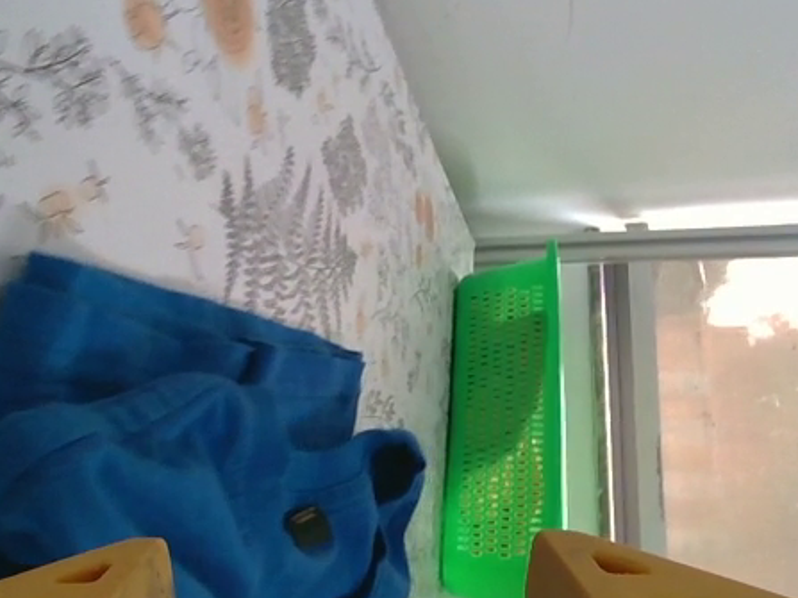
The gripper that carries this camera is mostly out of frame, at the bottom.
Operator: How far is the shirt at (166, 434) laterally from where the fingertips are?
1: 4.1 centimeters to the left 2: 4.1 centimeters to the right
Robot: 1
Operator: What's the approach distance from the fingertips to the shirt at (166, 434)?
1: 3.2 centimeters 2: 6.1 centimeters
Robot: 2
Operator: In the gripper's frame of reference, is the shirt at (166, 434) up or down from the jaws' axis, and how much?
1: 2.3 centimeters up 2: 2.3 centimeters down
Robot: 2
